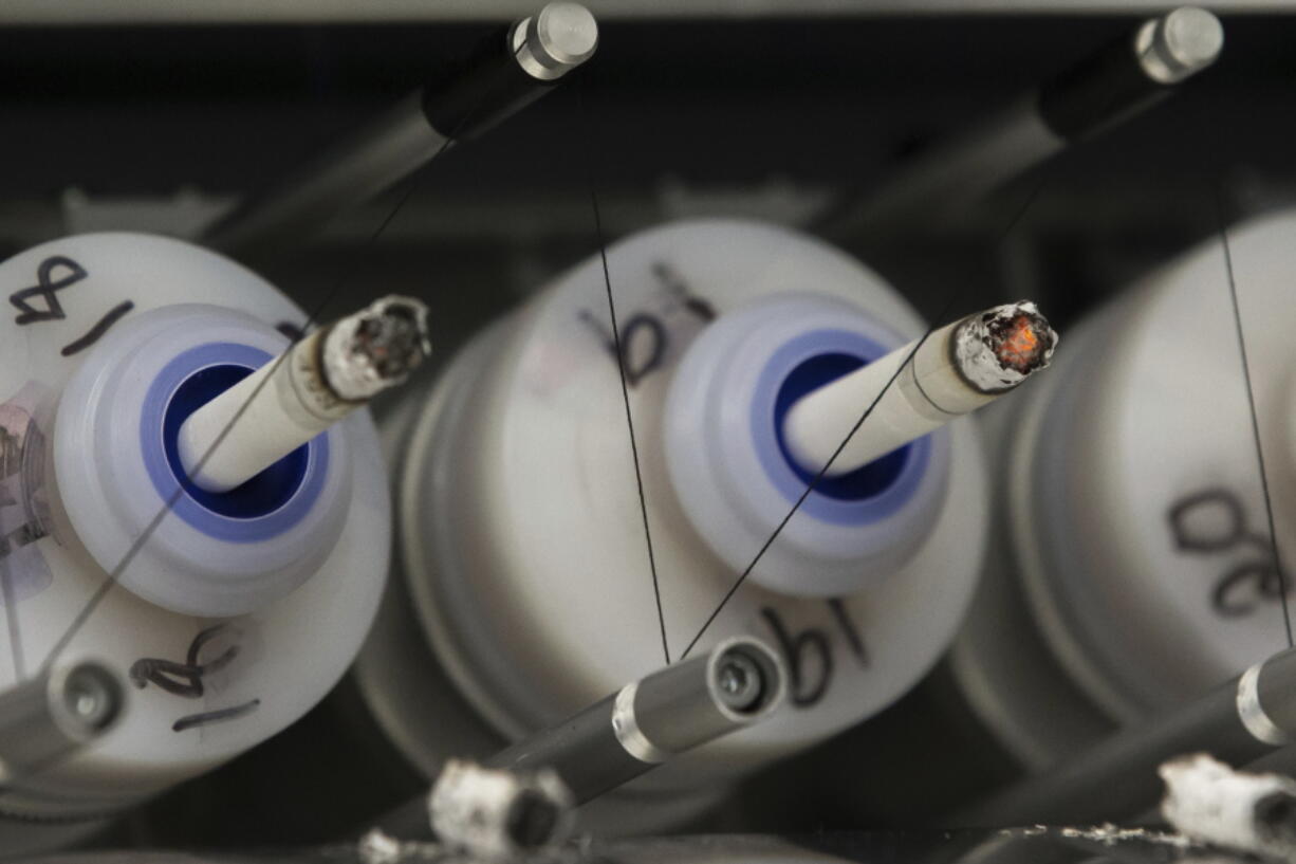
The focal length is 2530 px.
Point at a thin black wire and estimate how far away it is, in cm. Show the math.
Pixel: (253, 394)
Edge pixels: (45, 669), (481, 98)
Size in the image = √((481 - 45)² + (669 - 98)²) = 718 px
Actual size ≈ 6.4 cm
Distance = focal length × actual size / size in the image = 2530 × 6.4 / 718 = 22.6 cm
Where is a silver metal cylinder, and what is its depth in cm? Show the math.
Pixel: (641, 727)
Edge pixels: (384, 828), (780, 664)
Size in the image = √((780 - 384)² + (828 - 664)²) = 429 px
Actual size ≈ 3.6 cm
Distance = focal length × actual size / size in the image = 2530 × 3.6 / 429 = 21.2 cm
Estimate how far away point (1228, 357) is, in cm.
26.6
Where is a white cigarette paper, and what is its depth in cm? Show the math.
Pixel: (918, 387)
Edge pixels: (791, 449), (1048, 325)
Size in the image = √((1048 - 791)² + (449 - 325)²) = 285 px
Actual size ≈ 2.5 cm
Distance = focal length × actual size / size in the image = 2530 × 2.5 / 285 = 22.2 cm
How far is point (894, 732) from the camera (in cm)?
30.7
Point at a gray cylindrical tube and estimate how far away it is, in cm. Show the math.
Pixel: (1038, 124)
Edge pixels: (832, 236), (1221, 26)
Size in the image = √((1221 - 832)² + (236 - 26)²) = 442 px
Actual size ≈ 4.9 cm
Distance = focal length × actual size / size in the image = 2530 × 4.9 / 442 = 28.0 cm
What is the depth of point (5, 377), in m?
0.233
